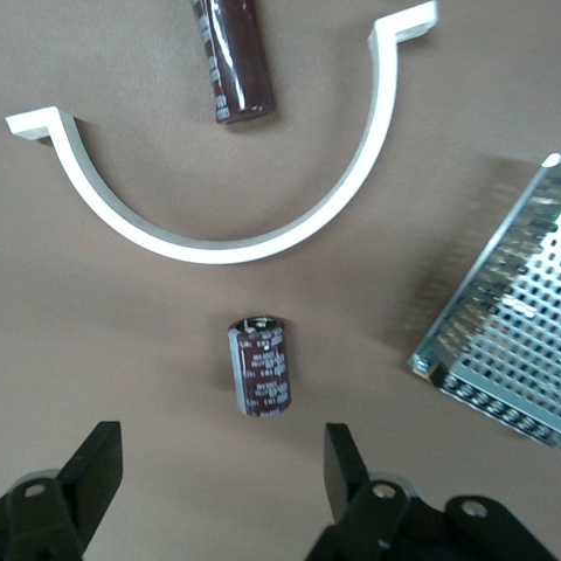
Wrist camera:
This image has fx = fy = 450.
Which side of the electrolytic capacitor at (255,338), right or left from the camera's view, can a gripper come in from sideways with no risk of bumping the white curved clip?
left
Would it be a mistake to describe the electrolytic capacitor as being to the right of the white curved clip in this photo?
yes
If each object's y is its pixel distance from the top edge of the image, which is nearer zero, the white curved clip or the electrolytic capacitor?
the white curved clip
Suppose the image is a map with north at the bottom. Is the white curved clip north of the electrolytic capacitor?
no
